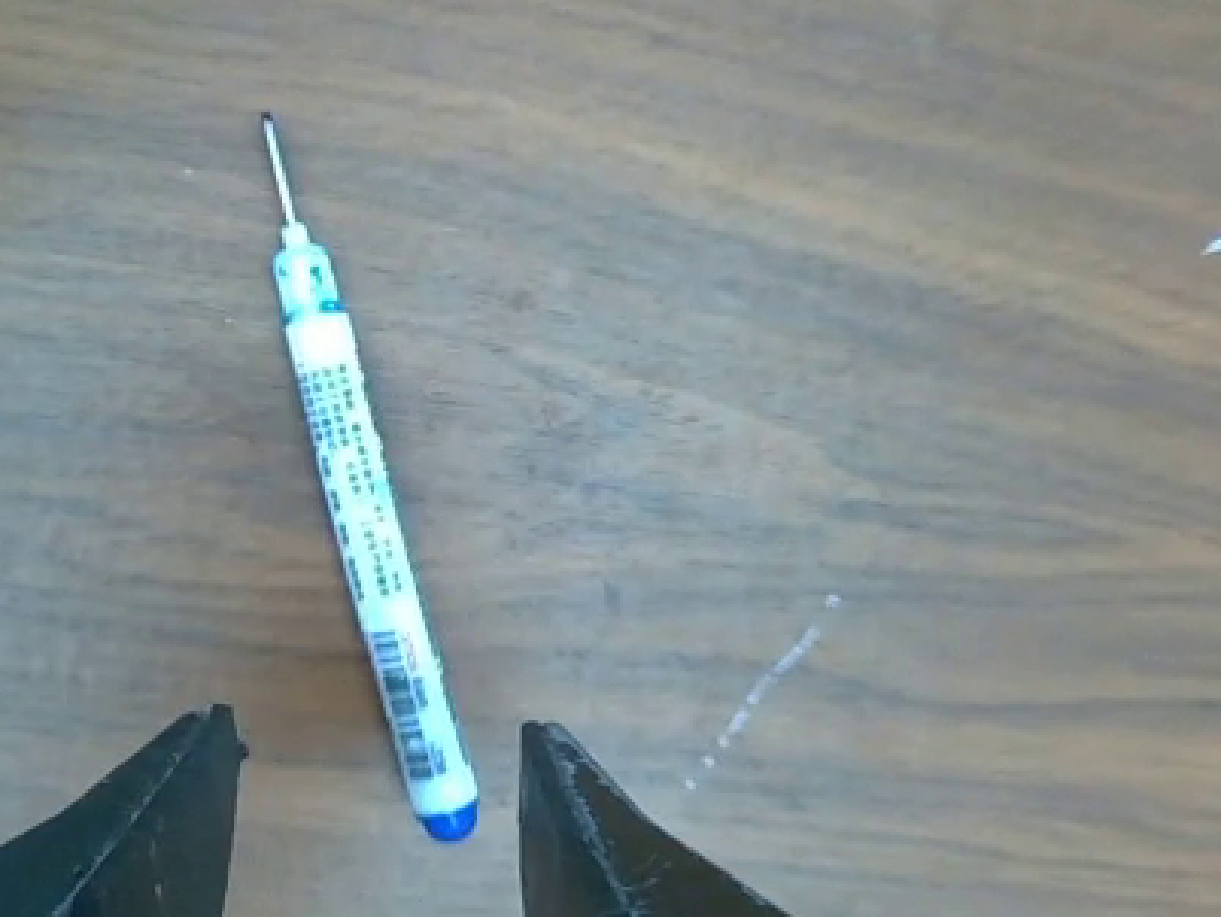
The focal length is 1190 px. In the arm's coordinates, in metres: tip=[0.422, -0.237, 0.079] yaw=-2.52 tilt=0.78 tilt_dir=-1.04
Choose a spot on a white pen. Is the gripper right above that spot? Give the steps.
White pen: pixel (408, 669)
Where the gripper would land: (355, 673)
Error right in the image: about 0.009 m
Error up in the image: about 0.002 m
Image right, in the arm's axes = (cos(yaw), sin(yaw)) = (cos(-2.52), sin(-2.52)) = (-0.813, -0.582)
Image up, in the arm's axes = (-sin(yaw), cos(yaw)) = (0.582, -0.813)
Move = error right * image right + error up * image up = 0.009 * (-0.813, -0.582) + 0.002 * (0.582, -0.813) = (-0.006, -0.007) m
New position = tip + move = (0.422, -0.237) + (-0.006, -0.007) = (0.416, -0.244) m
Length of the move = sqrt((-0.006)^2 + (-0.007)^2) = 0.009 m
Lined up (within 0.02 m)? 0.009 < 0.02, so yes
